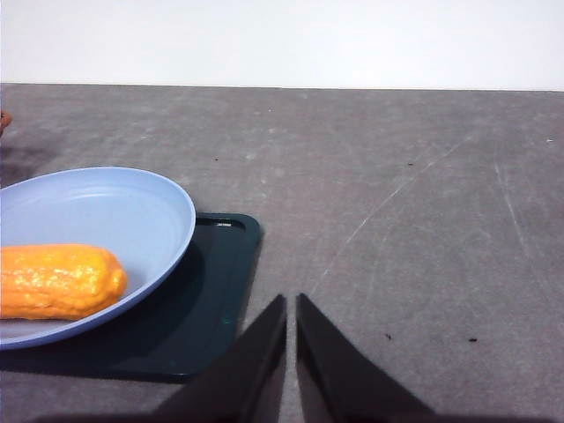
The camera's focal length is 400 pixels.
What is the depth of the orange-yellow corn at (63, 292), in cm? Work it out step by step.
True span ≈ 4.7 cm
Edge pixels: (63, 244), (63, 319)
Apparent span = 319 - 244 = 75 px
Distance = focal length * true span / apparent span = 400 * 4.7 / 75 = 25.1 cm
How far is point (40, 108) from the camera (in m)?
0.629
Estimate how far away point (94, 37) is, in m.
0.700
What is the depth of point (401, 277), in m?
0.305
